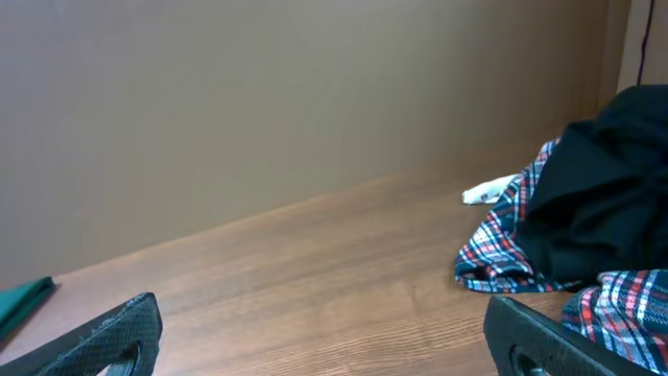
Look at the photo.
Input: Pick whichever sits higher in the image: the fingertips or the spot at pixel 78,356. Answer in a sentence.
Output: The fingertips are higher in the image.
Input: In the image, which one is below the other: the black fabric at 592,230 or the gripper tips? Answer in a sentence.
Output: The gripper tips appear below the black fabric at 592,230 in the image.
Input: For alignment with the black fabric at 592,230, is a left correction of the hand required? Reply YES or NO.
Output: NO
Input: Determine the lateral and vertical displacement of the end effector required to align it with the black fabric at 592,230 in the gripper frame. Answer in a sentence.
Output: To line the gripper up with the black fabric at 592,230 in its own frame, it should move 22.4 centimeters to the right and 8.2 centimeters down.
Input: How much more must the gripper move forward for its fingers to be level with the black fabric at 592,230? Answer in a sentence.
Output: The forward offset of the black fabric at 592,230 from the gripper's fingertips along the gripper's axis is 17.7 centimeters.
